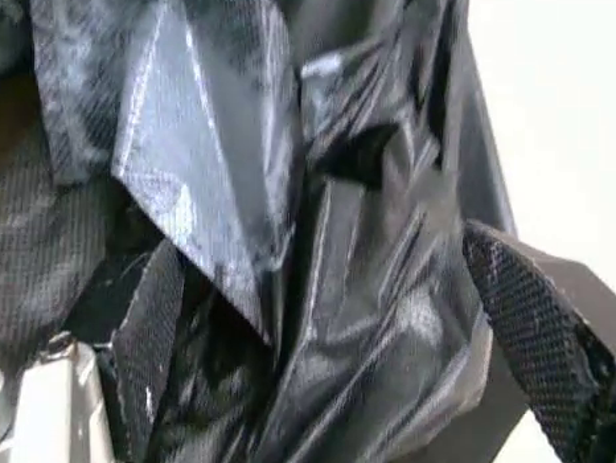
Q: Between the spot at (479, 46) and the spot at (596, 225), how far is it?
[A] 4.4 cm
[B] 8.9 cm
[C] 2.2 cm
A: [B]
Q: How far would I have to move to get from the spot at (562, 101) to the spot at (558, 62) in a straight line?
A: 1.4 cm
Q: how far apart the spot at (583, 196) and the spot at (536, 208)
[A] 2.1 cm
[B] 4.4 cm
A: [A]
